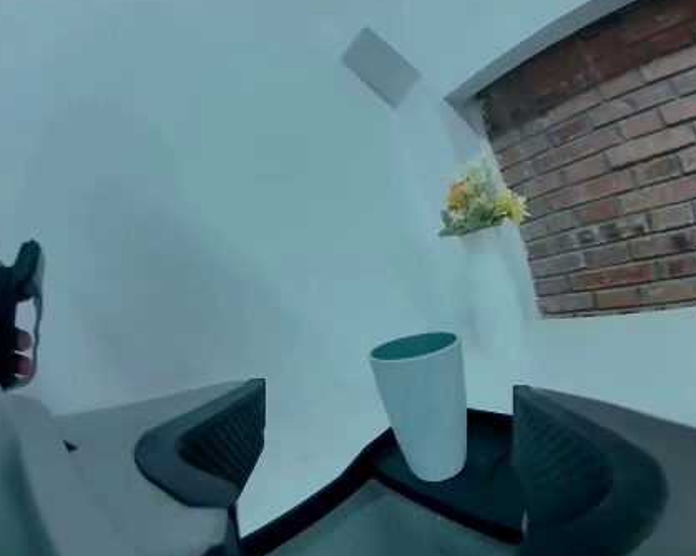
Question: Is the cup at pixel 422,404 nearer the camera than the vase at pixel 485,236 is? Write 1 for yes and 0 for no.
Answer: 1

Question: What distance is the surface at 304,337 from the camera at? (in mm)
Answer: 521mm

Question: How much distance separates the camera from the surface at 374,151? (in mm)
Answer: 646mm

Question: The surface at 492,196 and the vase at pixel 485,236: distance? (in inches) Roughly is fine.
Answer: 3in

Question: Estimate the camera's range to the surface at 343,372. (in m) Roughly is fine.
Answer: 0.55m

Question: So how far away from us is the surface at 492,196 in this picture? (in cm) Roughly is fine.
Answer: 35cm

